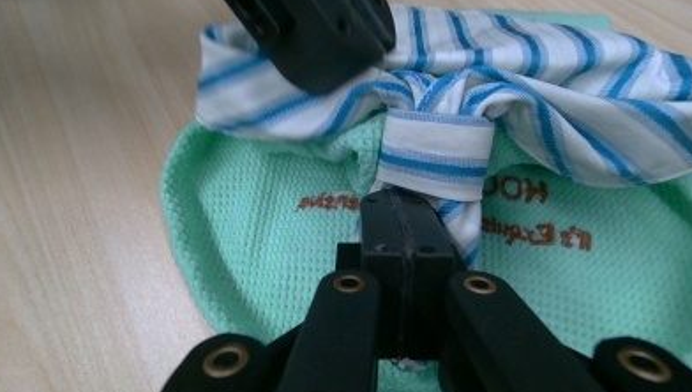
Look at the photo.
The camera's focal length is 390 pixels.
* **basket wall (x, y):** Can't see any basket wall
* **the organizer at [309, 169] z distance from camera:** Not in the image
* **depth reading for the green cloth at [262, 237]:** 0.136 metres
